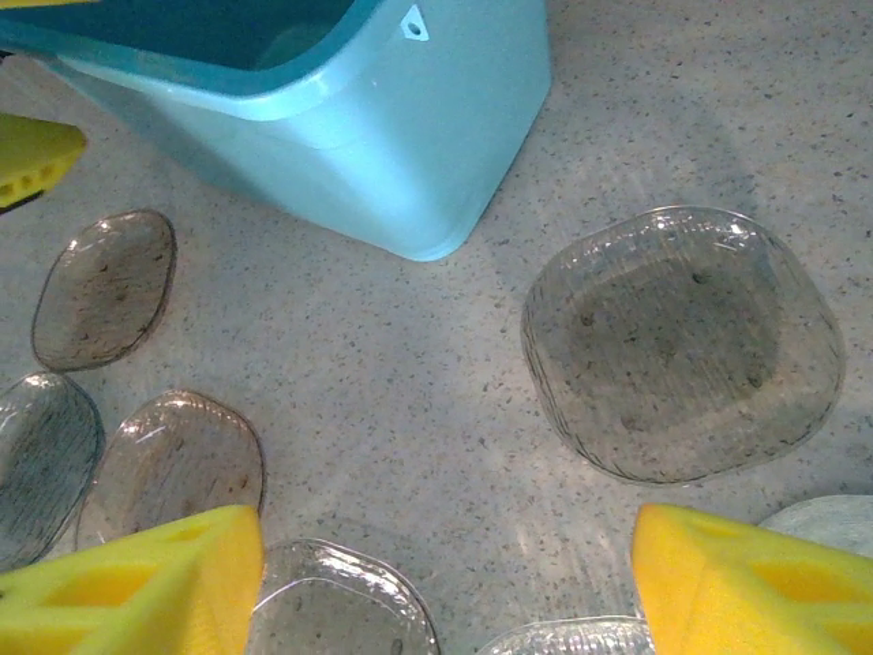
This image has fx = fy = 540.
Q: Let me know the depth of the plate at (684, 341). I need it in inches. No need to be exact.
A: 11
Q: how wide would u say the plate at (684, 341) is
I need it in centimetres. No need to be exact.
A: 16
